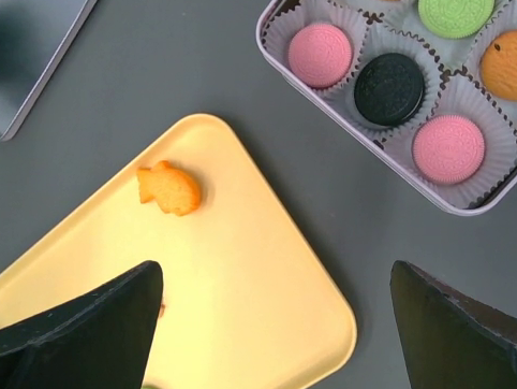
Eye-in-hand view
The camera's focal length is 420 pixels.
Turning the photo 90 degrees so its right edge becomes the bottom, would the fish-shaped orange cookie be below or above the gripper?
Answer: Above
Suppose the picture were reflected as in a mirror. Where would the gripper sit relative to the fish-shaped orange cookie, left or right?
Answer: Left
